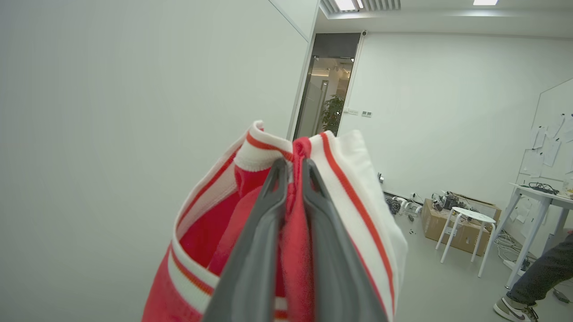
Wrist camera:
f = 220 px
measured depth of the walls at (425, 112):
3.12 m
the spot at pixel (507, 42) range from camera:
2.69 m
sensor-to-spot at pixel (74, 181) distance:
0.42 m
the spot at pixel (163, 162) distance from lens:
0.56 m
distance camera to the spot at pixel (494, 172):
2.79 m
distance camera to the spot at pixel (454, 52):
2.99 m
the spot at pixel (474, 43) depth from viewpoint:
2.88 m
